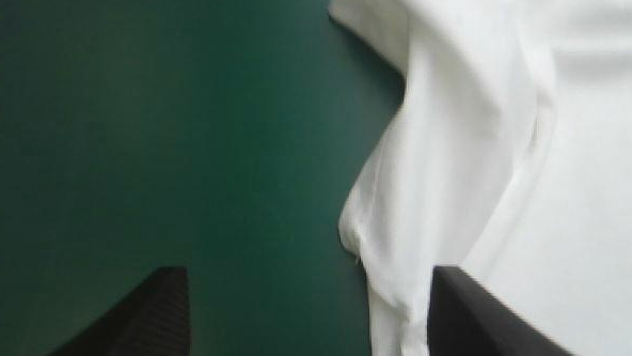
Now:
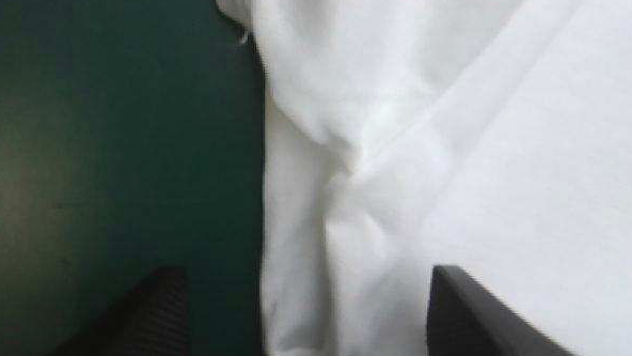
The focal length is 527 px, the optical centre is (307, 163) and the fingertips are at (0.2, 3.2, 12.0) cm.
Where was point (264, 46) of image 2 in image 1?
[365, 263]
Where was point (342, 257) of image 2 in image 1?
out of view
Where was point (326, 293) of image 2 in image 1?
out of view
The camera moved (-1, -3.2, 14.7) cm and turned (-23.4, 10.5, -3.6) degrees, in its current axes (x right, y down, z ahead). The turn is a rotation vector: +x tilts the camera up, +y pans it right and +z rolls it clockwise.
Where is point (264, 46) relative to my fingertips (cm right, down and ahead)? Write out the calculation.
Match in image 1: (365, 263)
Lens distortion: small
With the camera's turn undone = (365, 263) rotated by (23.4, -10.5, 3.6) degrees = (267, 45)
Disparity in x = 267 − 264 = 3 px, too small to triangulate
Depth by eye ≈ 11.0 cm
Right of the camera = (x − centre x) × depth ÷ focal length = (264 − 307) × 11.0 ÷ 527 = -0.9 cm
Down from the camera = (y − centre y) × depth ÷ focal length = (46 − 163) × 11.0 ÷ 527 = -2.4 cm
From the fingertips = (right, down, depth) − fingertips = (-0.9, -2.4, 11.0) − (0.2, 3.2, 12.0) = (-1.1, -5.6, -1.0) cm
Is that point where the fingertips would close? no
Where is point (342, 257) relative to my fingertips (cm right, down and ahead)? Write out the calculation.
Match in image 1: out of view, so can't triangulate
Depth by eye ≈ 11.5 cm
Right of the camera = (x − centre x) × depth ÷ focal length = (342 − 307) × 11.5 ÷ 527 = 0.8 cm
Down from the camera = (y − centre y) × depth ÷ focal length = (257 − 163) × 11.5 ÷ 527 = 2.1 cm
From the fingertips = (right, down, depth) − fingertips = (0.8, 2.1, 11.5) − (0.2, 3.2, 12.0) = (0.6, -1.1, -0.5) cm
Is that point where the fingertips would close? maybe
